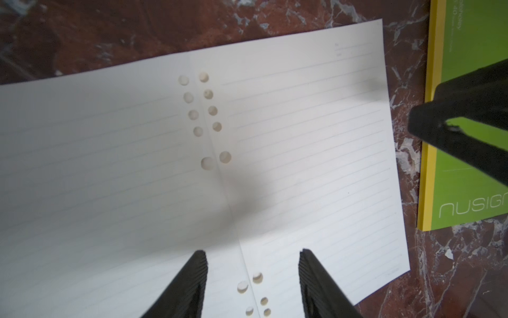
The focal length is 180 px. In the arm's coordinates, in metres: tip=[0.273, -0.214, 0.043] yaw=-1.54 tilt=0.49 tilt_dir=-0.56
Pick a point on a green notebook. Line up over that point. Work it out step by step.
Green notebook: pixel (461, 195)
Where the gripper would land: (241, 233)
Offset right in the image ≈ 0.224 m
Offset up in the image ≈ 0.008 m
Image right, in the arm's axes = (cos(yaw), sin(yaw)) = (cos(-1.54), sin(-1.54)) = (0.031, -1.000)
Image up, in the arm's axes = (-sin(yaw), cos(yaw)) = (1.000, 0.031)
Move = offset right × image right + offset up × image up = 0.224 × (0.031, -1.000) + 0.008 × (1.000, 0.031) = (0.015, -0.224) m
Goal = tip + move = (0.273, -0.214) + (0.015, -0.224) = (0.288, -0.438) m
Length of the move = √(0.015² + (-0.224)²) = 0.225 m
Lined up to begin with (within 0.02 m)? 0.225 ≥ 0.02, so no
